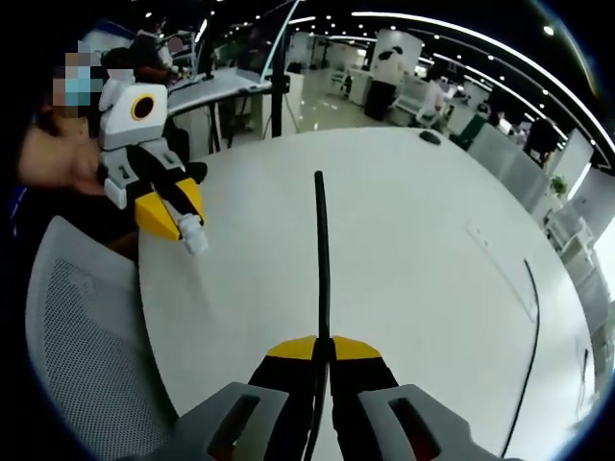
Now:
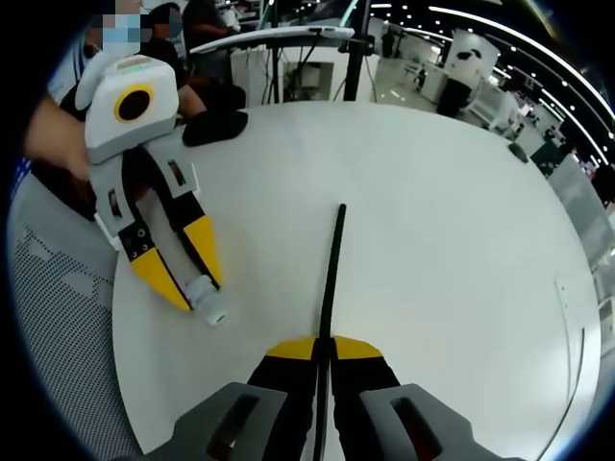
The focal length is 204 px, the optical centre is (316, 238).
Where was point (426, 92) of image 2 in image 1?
[353, 97]
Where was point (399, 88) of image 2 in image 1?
[328, 98]
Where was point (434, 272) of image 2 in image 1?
[335, 236]
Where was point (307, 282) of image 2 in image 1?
[261, 253]
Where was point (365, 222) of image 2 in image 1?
[288, 218]
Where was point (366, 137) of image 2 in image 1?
[286, 165]
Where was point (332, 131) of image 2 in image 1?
[263, 165]
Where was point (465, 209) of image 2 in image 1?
[360, 196]
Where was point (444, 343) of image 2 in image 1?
[350, 272]
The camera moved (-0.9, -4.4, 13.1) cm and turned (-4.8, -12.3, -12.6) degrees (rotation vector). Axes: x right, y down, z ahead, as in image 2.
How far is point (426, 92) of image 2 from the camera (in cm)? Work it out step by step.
Same point in image 1: (353, 97)
Lens distortion: too large to triangulate
Depth by eye: about 261.8 cm
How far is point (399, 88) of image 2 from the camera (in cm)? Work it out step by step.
Same point in image 1: (328, 98)
Lens distortion: too large to triangulate
Depth by eye: about 277.9 cm
